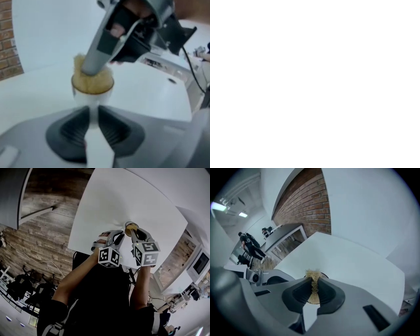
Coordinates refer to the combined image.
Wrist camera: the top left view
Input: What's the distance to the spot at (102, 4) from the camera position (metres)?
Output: About 0.089 m.
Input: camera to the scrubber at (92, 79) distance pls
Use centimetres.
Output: About 11.3 cm.
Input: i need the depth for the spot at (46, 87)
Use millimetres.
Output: About 212 mm.
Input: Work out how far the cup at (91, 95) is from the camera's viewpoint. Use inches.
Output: About 4.4 in.
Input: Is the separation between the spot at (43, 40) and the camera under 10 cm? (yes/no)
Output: No.
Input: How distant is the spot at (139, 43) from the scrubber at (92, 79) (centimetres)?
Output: About 9.4 cm.
